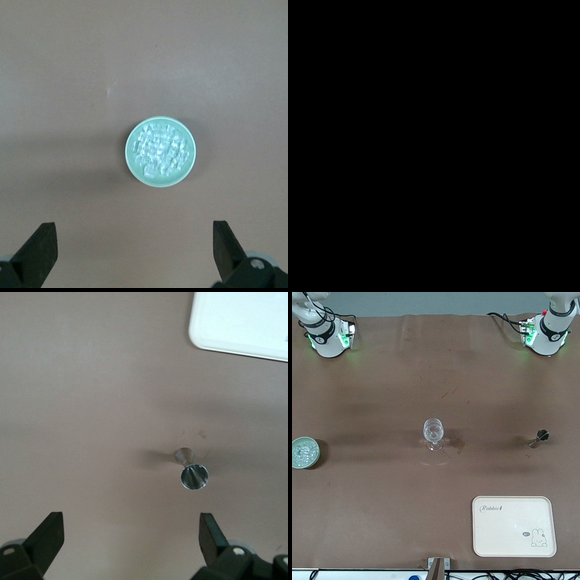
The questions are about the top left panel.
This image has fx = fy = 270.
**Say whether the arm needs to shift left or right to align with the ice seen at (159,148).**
I'd say right.

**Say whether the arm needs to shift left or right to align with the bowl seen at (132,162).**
I'd say left.

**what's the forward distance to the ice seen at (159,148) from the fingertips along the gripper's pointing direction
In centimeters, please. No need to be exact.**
About 37 cm, forward only.

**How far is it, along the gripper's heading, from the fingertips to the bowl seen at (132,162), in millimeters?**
It's 358 mm.

